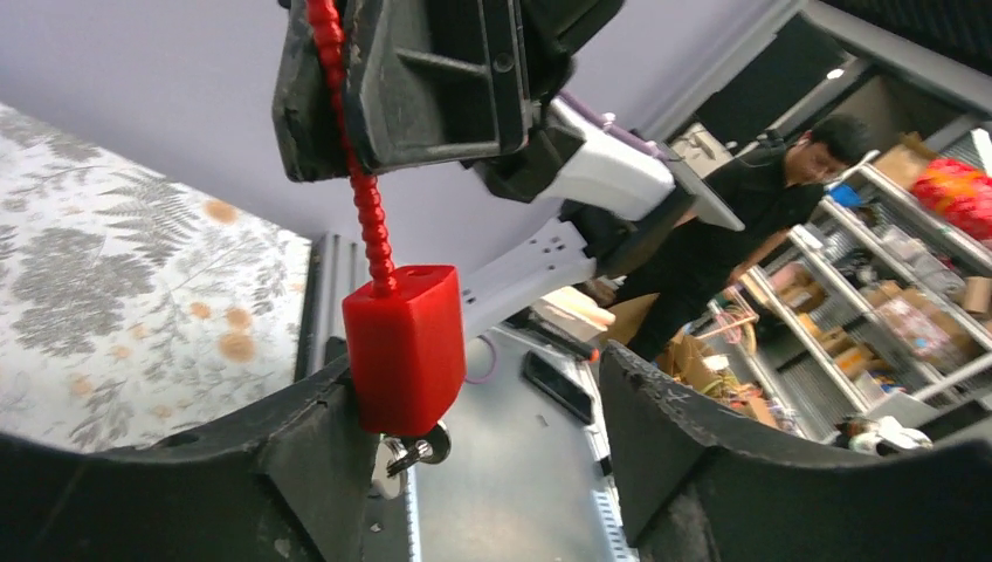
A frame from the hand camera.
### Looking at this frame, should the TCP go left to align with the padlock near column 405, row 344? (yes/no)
yes

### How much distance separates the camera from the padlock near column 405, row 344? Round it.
approx. 4 inches

